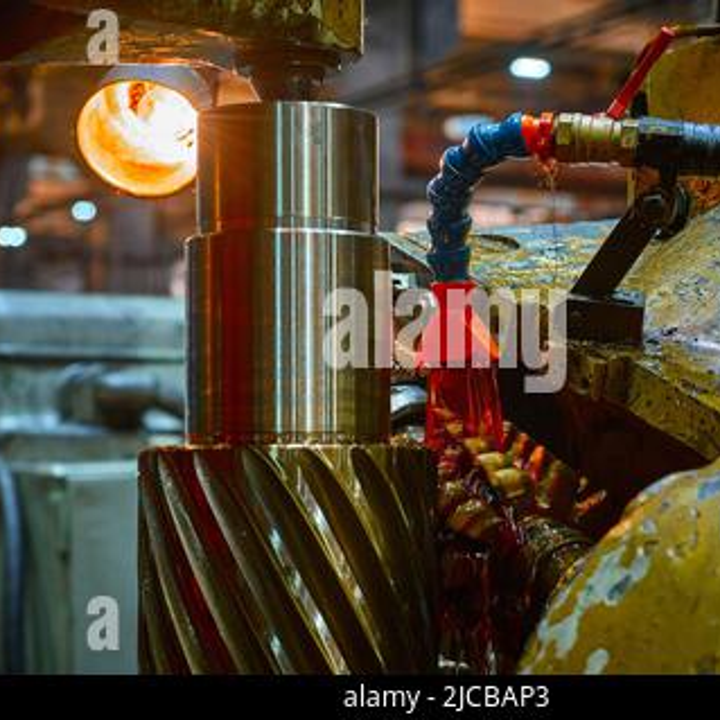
Checking: how far is the metal coupling at (594, 138) from my camera right now? Tell me briefly.
That's 5.0 feet.

At what distance from the camera does the blue hose at (461, 190) appear? Tell me briefly.
The camera is 5.4 feet from the blue hose at (461, 190).

How far is the polished metal cylinder from where the picture was taken? Tell me briefly.
5.0 feet.

